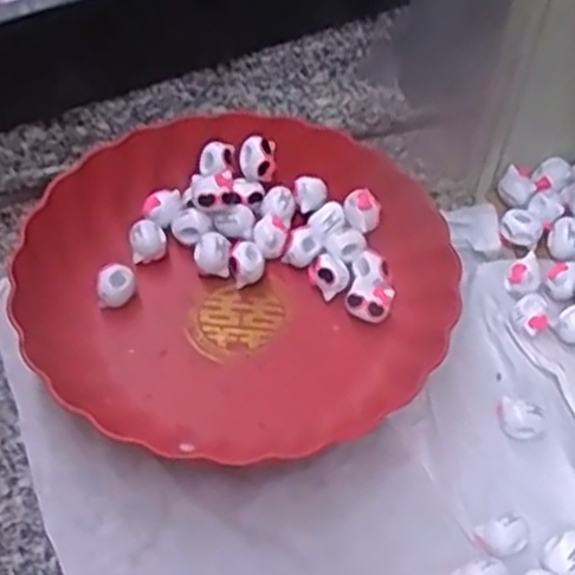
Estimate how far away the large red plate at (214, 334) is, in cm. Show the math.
Edges: (8, 294), (461, 294)
Physical size: about 26.7 cm
Size in pixels = 461 - 8 = 453 px
Focal length: about 830 px
Depth = focal length * physical size / size in pixels = 830 * 26.7 / 453 = 48.9 cm
